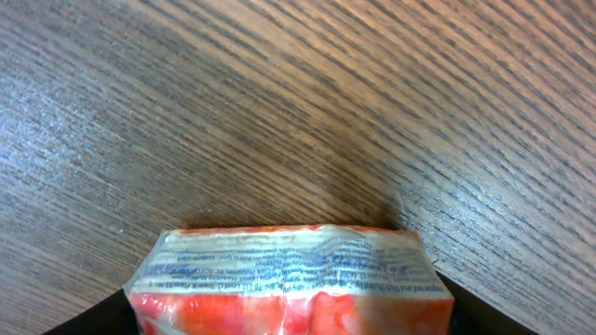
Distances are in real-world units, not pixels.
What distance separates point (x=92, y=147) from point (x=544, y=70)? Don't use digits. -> twelve centimetres
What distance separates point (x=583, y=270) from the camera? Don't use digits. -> ten centimetres
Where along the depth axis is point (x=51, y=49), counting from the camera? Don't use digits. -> eight centimetres
